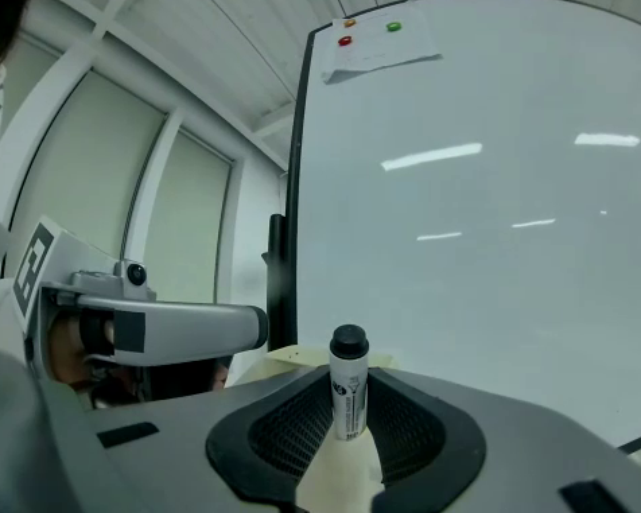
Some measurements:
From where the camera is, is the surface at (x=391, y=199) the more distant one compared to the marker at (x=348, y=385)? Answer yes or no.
Yes.
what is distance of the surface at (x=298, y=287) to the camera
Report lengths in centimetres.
Around 24.1 cm.
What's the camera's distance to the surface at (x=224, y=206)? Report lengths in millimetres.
Around 1951 mm.
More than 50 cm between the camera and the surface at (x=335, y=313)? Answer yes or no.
No.
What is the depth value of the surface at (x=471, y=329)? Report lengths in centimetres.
Around 14.0 cm.
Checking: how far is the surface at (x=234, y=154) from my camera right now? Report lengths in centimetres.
Around 187.4 cm.
